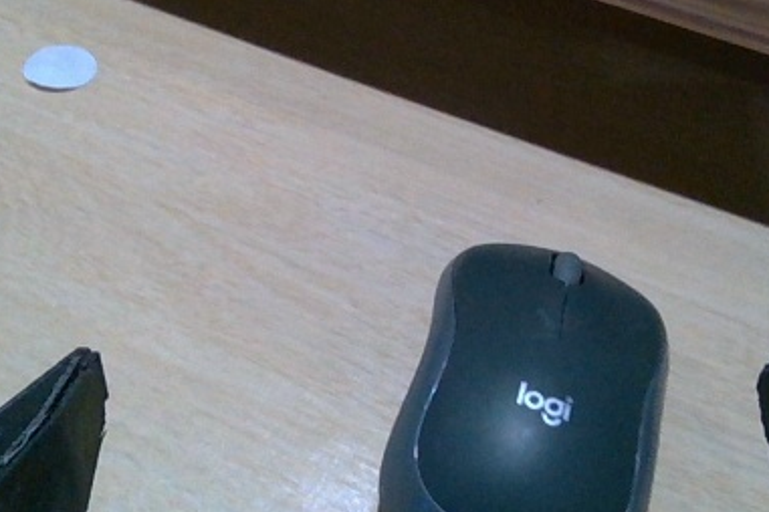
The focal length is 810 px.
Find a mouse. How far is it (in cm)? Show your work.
Location: (517, 462)
Endpoints: (402, 403), (655, 466)
Size in pixels = √((655 - 402)² + (466 - 403)²) = 261 px
Actual size ≈ 5.4 cm
Distance from the camera = focal length · actual size / size in pixels = 810 · 5.4 / 261 = 16.8 cm
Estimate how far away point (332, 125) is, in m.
0.276
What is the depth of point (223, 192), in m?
0.251
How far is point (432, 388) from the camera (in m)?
0.175
